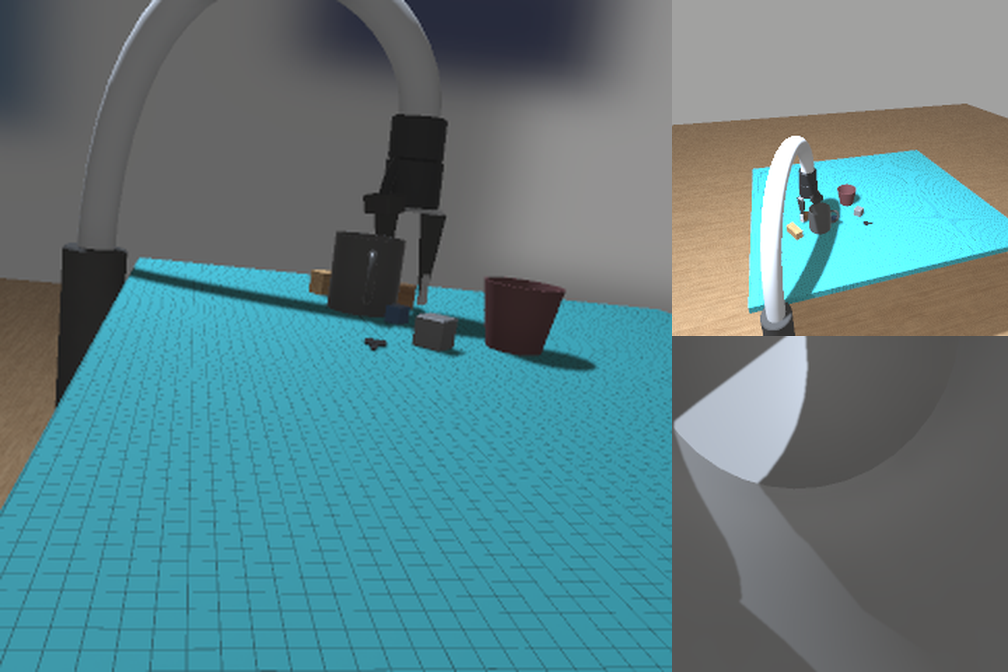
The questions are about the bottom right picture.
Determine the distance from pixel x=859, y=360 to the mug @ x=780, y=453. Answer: The distance is about 32 millimeters.
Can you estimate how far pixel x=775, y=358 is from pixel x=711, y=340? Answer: About 18 millimeters apart.
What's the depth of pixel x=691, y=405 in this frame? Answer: Pixel x=691, y=405 sits about 113 millimeters away.
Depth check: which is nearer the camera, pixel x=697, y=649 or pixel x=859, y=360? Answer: The closer one is pixel x=697, y=649.
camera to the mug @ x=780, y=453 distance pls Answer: It's roughly 119 millimeters from the lens.
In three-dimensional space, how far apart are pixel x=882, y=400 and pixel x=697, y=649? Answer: 93 millimeters
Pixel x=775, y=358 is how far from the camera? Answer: 113 millimeters from the camera.
